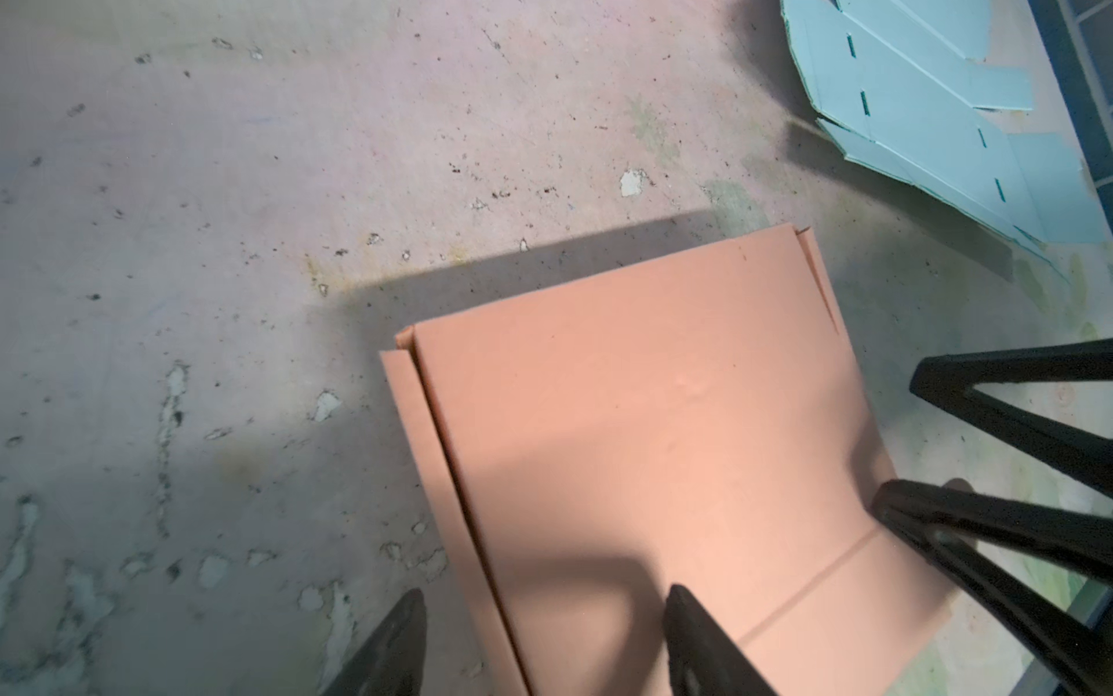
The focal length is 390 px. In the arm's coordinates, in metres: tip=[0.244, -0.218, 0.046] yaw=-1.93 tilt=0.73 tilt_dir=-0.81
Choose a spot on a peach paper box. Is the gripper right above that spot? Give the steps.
Peach paper box: at (639, 424)
Going straight down, the gripper lands at: (538, 606)
Gap right in the picture ≈ 0.027 m
Gap up in the picture ≈ 0.041 m
Picture right, in the arm's axes = (cos(yaw), sin(yaw)) = (cos(-1.93), sin(-1.93)) = (-0.352, -0.936)
Picture up, in the arm's axes = (-sin(yaw), cos(yaw)) = (0.936, -0.352)
Move = gap right · picture right + gap up · picture up = 0.027 · (-0.352, -0.936) + 0.041 · (0.936, -0.352) = (0.029, -0.040) m
Target = tip + move = (0.244, -0.218) + (0.029, -0.040) = (0.273, -0.258) m
Distance to move = √(0.029² + (-0.040)²) = 0.049 m
Lined up (within 0.02 m)? 0.049 ≥ 0.02, so no
